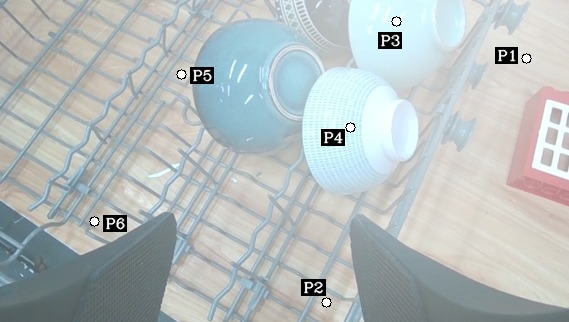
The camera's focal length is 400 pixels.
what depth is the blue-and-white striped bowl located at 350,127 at 0.301 m.
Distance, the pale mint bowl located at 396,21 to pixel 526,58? 0.191 m.
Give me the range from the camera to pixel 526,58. 0.428 m.
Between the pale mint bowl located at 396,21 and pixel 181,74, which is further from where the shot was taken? Pixel 181,74.
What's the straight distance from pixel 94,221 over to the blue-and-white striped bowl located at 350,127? 0.266 m.
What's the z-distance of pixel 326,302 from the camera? 0.350 m.
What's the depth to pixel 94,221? 0.384 m.
